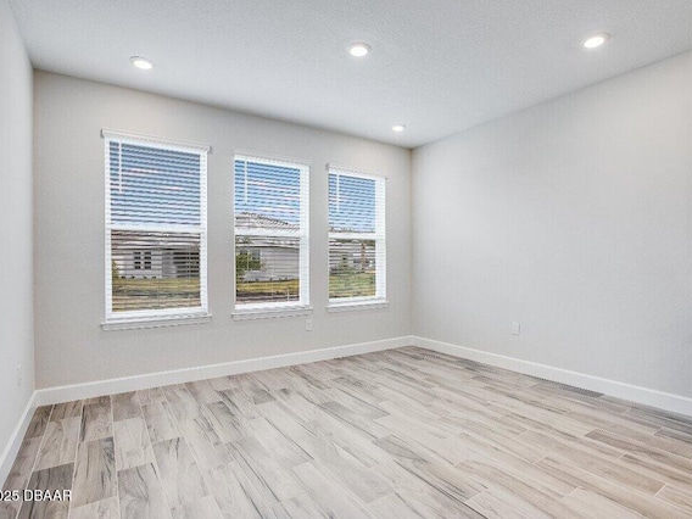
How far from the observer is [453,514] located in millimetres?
1849

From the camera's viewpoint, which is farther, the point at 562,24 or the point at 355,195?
the point at 355,195

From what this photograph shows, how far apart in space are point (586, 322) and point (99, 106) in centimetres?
474

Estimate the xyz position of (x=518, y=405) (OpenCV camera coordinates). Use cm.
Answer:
(140, 118, 320)

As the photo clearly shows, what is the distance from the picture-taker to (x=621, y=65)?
3.14 meters

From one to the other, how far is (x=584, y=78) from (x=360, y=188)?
271 cm

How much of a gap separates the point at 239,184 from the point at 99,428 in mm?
2508

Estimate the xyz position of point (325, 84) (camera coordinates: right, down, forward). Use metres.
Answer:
(-0.17, -1.56, 3.60)

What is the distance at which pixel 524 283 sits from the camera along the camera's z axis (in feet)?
13.5

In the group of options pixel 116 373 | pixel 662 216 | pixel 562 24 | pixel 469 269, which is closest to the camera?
pixel 562 24

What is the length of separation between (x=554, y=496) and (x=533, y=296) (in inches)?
93.7

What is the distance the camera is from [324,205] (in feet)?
16.0

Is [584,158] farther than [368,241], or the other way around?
[368,241]

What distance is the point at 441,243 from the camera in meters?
5.14

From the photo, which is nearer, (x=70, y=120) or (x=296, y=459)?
(x=296, y=459)

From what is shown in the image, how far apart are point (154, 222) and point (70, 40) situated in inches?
60.1

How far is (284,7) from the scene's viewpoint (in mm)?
2531

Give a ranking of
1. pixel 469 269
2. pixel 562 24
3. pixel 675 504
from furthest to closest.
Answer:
1. pixel 469 269
2. pixel 562 24
3. pixel 675 504

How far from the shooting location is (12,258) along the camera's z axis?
8.62 feet

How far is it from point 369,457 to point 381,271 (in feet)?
10.5

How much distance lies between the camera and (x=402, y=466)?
90.6 inches

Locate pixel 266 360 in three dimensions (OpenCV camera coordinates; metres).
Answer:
(-0.86, 1.09, 4.41)

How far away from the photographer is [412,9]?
2503 mm
